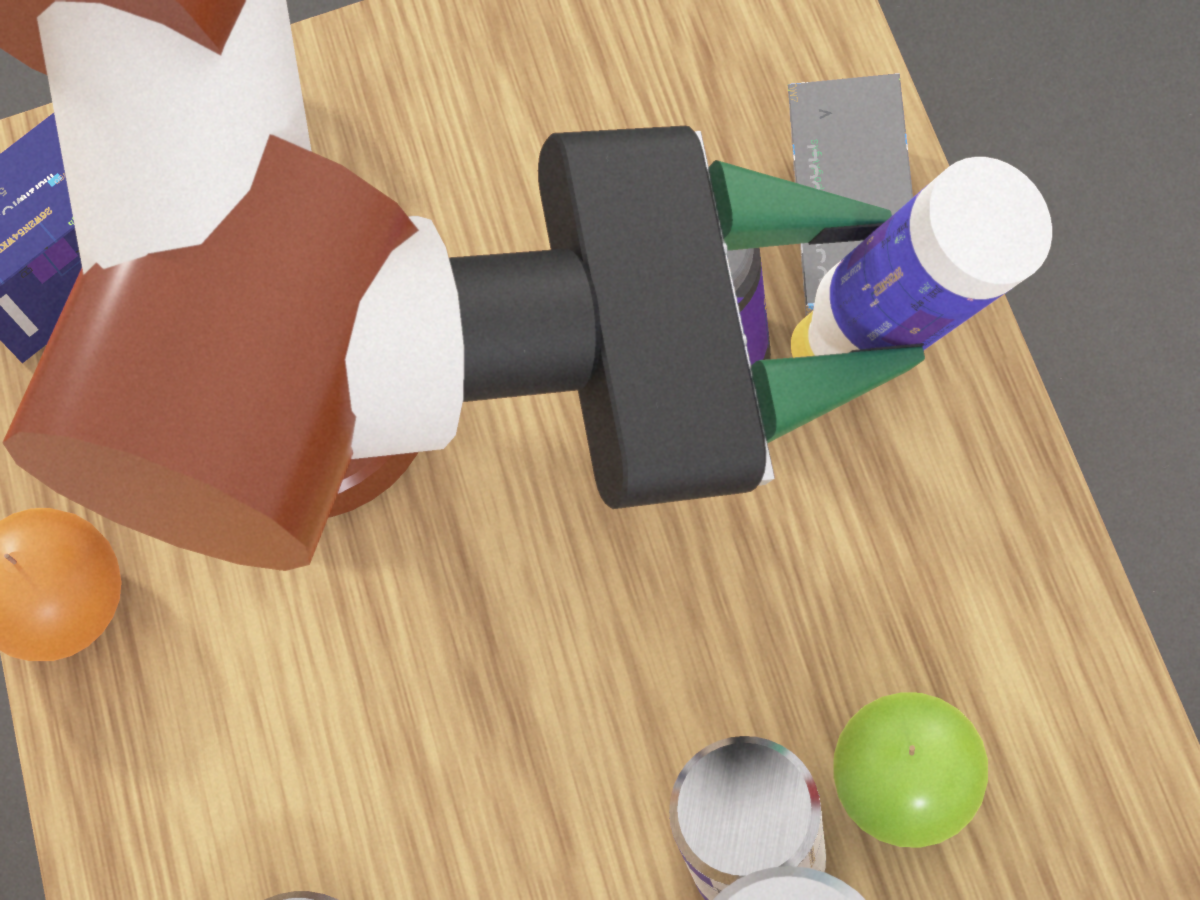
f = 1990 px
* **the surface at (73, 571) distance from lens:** 40 in
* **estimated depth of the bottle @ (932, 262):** 26 in
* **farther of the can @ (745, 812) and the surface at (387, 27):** the surface at (387, 27)
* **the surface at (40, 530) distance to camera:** 40 in
